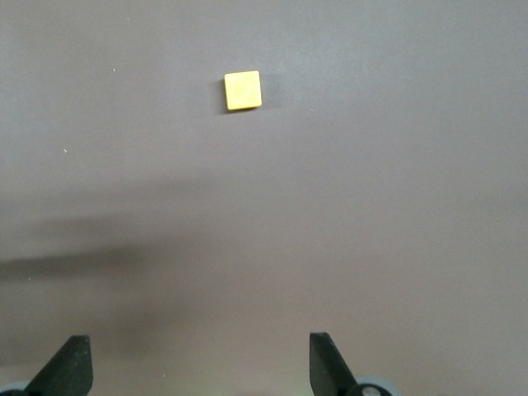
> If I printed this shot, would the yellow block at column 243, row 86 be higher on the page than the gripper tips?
Yes.
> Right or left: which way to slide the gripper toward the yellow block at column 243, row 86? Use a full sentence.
From the hand's current position, the yellow block at column 243, row 86 is to the right.
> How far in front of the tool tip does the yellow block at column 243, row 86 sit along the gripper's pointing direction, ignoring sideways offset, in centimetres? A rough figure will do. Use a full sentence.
The forward offset of the yellow block at column 243, row 86 from the gripper's fingertips along the gripper's axis is 39 centimetres.
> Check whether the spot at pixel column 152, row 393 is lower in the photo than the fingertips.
Yes.
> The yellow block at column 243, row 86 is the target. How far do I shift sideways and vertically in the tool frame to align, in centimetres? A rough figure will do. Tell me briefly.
The gripper should go 4 centimetres right and 18 centimetres up.
